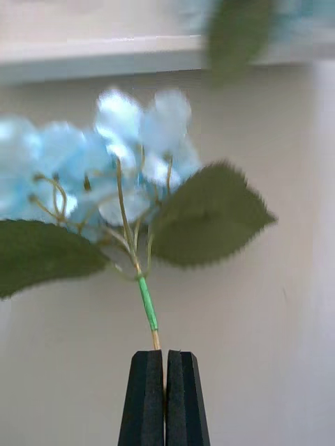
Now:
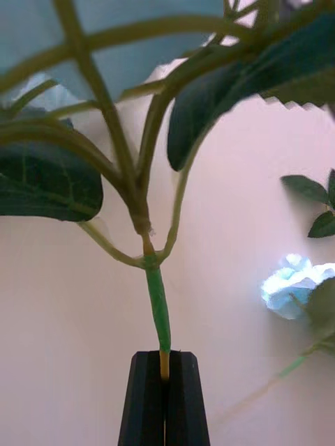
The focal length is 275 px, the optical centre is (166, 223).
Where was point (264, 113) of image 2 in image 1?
out of view
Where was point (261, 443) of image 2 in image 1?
out of view
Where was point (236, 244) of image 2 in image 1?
out of view
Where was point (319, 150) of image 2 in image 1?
out of view
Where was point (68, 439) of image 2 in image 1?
[97, 403]
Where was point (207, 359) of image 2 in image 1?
[285, 390]
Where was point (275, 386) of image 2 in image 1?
out of view
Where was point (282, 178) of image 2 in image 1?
out of view
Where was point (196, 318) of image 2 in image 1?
[293, 334]
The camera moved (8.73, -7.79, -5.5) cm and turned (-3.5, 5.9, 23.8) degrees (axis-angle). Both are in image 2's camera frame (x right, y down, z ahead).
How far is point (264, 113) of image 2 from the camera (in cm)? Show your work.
Same point in image 1: out of view, so can't triangulate
Depth ≈ 37.4 cm
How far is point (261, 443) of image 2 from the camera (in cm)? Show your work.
Same point in image 1: out of view, so can't triangulate
Depth ≈ 34.3 cm
